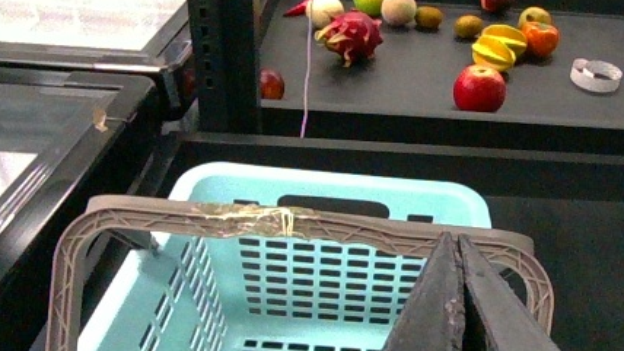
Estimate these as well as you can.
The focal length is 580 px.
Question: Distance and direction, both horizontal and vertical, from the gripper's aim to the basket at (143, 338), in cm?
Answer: 19.2cm to the left; 27.0cm down

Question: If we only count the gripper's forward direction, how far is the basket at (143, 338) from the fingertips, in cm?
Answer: 21.6cm

